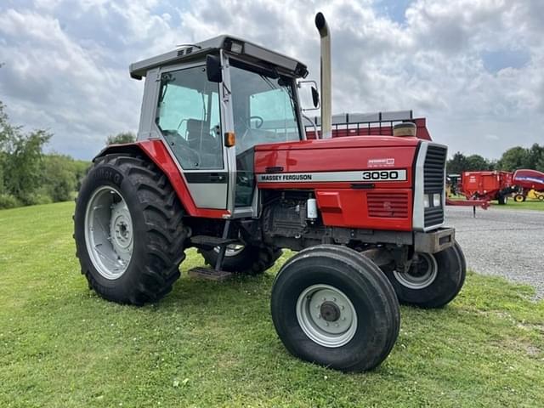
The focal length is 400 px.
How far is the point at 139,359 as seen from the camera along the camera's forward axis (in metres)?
3.00

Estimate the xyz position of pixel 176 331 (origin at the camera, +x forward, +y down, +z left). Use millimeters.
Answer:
(3539, 1128, 849)

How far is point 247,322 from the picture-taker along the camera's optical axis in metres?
3.77

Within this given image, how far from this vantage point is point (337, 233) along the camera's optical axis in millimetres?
3596

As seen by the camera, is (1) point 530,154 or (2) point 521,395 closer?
(2) point 521,395

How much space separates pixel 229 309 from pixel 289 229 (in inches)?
41.0

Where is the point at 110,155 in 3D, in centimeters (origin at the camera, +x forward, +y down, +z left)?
(448, -55, 182)

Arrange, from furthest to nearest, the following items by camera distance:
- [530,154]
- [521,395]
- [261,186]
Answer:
[530,154]
[261,186]
[521,395]

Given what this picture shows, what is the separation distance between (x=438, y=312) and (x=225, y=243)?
89.7 inches

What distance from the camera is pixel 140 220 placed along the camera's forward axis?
3873 mm

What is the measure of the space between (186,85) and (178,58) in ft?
0.89

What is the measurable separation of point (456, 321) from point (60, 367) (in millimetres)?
3428

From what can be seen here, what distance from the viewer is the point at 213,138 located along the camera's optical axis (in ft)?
12.8

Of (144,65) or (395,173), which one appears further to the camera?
(144,65)

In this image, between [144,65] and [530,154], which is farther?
[530,154]

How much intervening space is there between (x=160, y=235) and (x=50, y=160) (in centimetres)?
3588

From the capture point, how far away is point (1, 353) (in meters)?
3.14

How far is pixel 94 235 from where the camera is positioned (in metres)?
4.67

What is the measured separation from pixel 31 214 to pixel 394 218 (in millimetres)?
19049

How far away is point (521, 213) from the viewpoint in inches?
600

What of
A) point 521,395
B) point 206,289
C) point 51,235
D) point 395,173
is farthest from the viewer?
point 51,235

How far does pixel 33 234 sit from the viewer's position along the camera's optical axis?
35.1 feet

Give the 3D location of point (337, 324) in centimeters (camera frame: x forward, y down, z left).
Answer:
(297, 90, -49)
